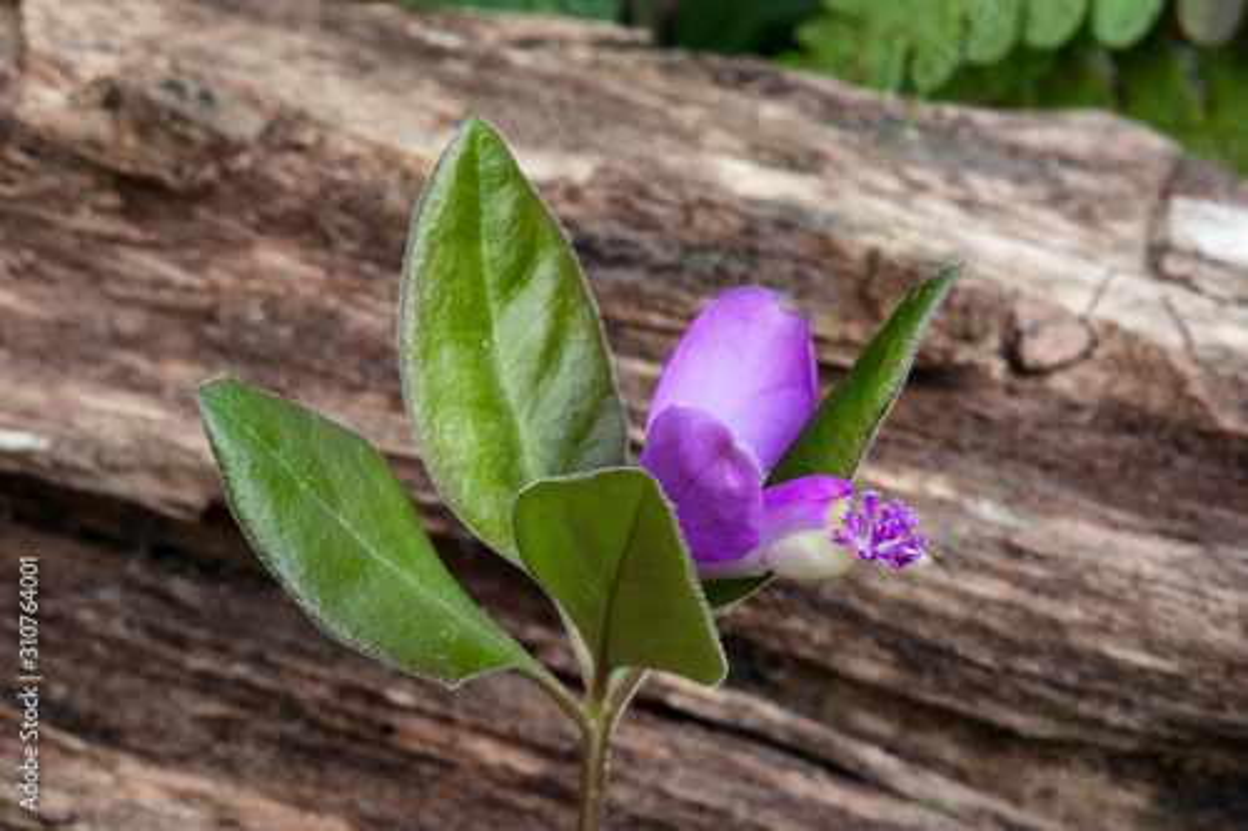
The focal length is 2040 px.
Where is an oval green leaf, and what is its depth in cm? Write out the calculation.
Position in the image: (500, 343)
Opposite edges: (470, 123), (515, 557)
Size in pixels = √((515 − 470)² + (557 − 123)²) = 436 px
Physical size ≈ 2.6 cm
Distance = focal length × physical size / size in pixels = 2040 × 2.6 / 436 = 12.2 cm
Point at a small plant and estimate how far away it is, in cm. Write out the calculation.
Position in the image: (565, 462)
Opposite edges: (220, 462), (857, 462)
Size in pixels = 857 − 220 = 637 px
Physical size ≈ 3.6 cm
Distance = focal length × physical size / size in pixels = 2040 × 3.6 / 637 = 11.5 cm
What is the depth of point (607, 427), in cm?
12.3
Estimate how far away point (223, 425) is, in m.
0.108
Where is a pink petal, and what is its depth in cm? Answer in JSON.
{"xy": [745, 370], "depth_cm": 11.4}
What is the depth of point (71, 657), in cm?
14.8
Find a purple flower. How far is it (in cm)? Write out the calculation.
Position in the image: (745, 440)
Opposite edges: (695, 320), (814, 575)
Size in pixels = √((814 − 695)² + (575 − 320)²) = 281 px
Physical size ≈ 1.5 cm
Distance = focal length × physical size / size in pixels = 2040 × 1.5 / 281 = 10.9 cm
